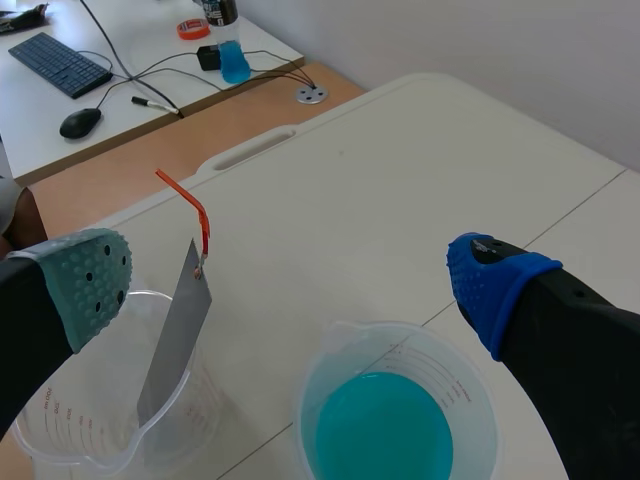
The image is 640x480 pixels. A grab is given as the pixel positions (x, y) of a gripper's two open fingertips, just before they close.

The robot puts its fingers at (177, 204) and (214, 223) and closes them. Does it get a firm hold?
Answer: No

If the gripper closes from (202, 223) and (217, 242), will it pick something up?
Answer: No

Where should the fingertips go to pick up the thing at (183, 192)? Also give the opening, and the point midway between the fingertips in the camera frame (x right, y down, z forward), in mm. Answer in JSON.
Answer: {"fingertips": [[181, 220], [209, 204]], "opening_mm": 31, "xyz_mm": [-124, -24, 373]}

